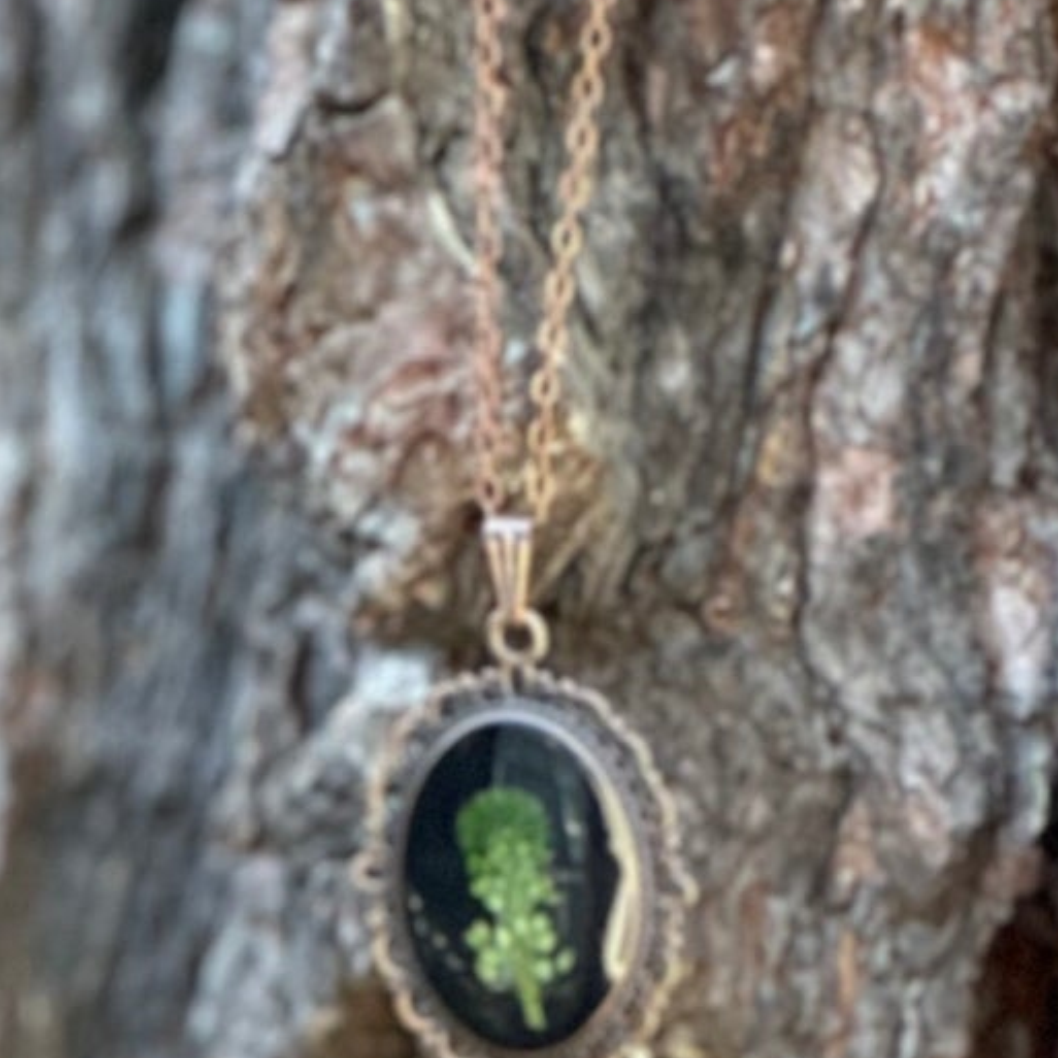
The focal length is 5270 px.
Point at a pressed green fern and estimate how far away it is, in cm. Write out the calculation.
Pixel: (514, 902)
Edge pixels: (493, 788), (535, 1032)
Size in pixels = sqrt((535 - 493)^2 + (1032 - 788)^2) = 248 px
Real size ≈ 1.7 cm
Depth = focal length * real size / size in pixels = 5270 * 1.7 / 248 = 36.1 cm
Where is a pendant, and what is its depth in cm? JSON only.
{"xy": [520, 881], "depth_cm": 36.1}
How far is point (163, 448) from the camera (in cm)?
40.2
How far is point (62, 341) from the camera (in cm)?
40.8
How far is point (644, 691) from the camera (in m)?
0.371
